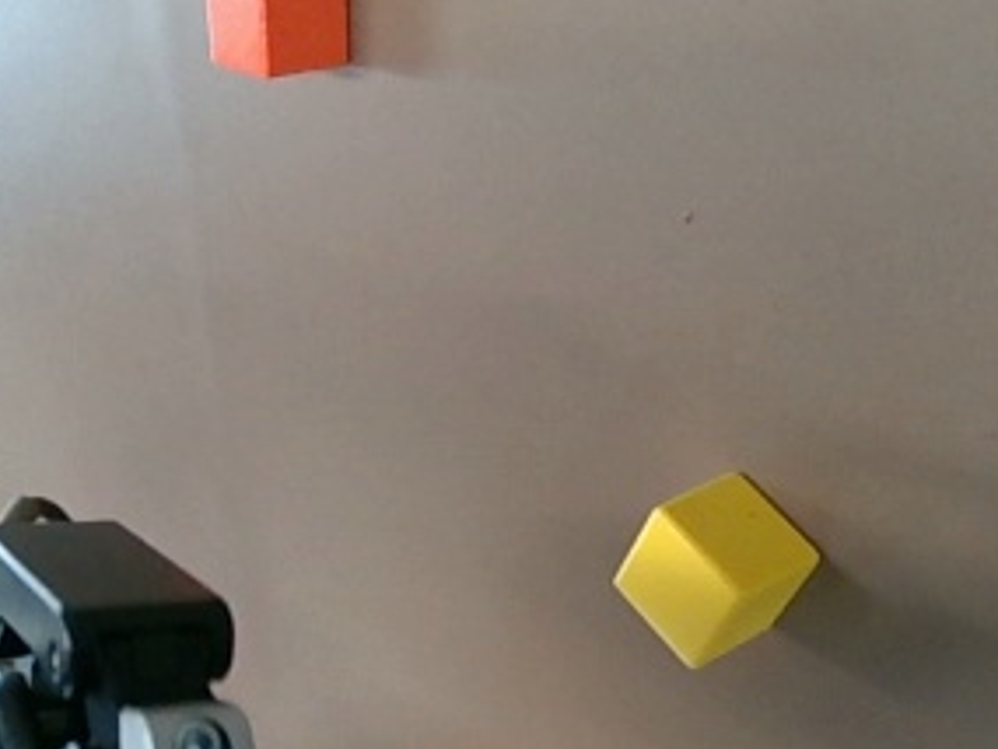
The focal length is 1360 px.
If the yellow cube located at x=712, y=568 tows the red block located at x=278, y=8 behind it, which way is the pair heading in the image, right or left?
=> Right.
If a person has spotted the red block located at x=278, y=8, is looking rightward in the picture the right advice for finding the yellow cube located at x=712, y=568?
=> Yes.
